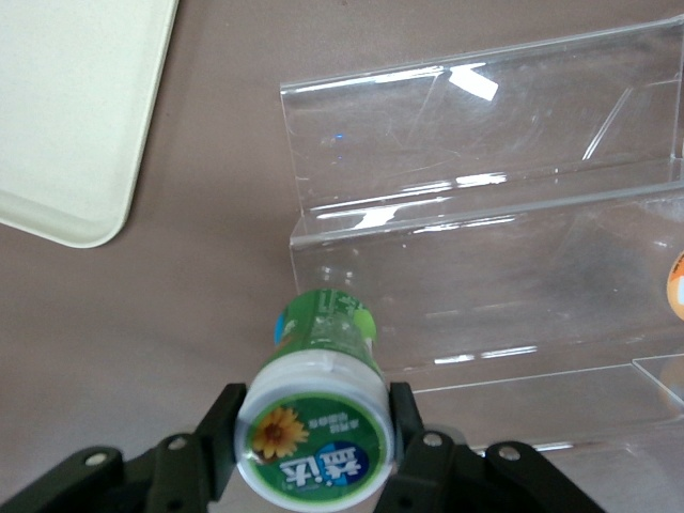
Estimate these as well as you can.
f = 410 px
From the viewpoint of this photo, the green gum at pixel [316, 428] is 13.0 cm away.
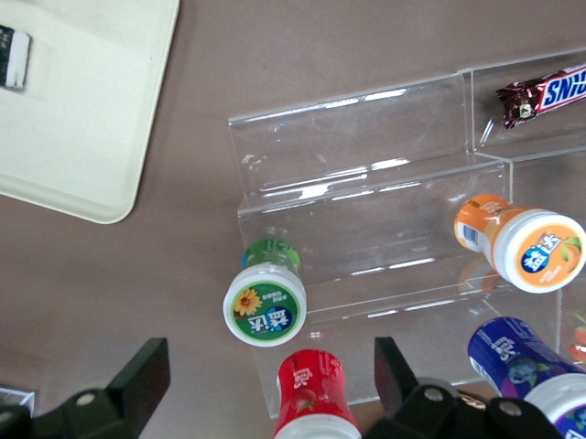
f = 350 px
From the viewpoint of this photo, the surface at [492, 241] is 24.4 cm away.
